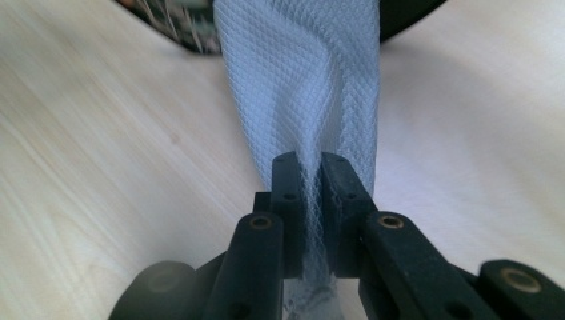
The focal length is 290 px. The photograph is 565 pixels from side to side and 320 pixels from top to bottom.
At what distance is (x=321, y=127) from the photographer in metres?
0.096

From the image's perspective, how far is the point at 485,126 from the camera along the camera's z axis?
0.497 ft

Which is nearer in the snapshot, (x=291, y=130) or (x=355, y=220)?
(x=355, y=220)

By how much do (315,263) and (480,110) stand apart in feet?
0.422

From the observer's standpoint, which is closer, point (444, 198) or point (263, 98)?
point (263, 98)

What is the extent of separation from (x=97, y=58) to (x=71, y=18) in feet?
0.133

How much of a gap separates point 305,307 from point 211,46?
0.485 feet

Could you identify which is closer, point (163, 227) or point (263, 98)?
point (263, 98)

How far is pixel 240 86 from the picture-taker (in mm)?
110

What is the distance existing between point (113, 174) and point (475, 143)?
201 millimetres

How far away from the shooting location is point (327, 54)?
0.329 feet

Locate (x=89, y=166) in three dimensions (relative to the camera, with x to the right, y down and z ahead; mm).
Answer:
(-115, 4, 172)

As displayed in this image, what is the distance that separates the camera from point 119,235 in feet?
0.528

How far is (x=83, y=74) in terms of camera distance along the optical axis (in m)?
0.187

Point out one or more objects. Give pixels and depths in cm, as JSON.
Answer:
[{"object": "panel", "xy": [173, 20], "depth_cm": 15.5}, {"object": "cloth", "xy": [300, 87], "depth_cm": 9.9}]

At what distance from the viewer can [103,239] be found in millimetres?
162

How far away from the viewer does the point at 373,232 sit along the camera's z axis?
0.066 metres

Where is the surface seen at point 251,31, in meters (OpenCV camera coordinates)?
(-0.011, -0.046, 0.104)
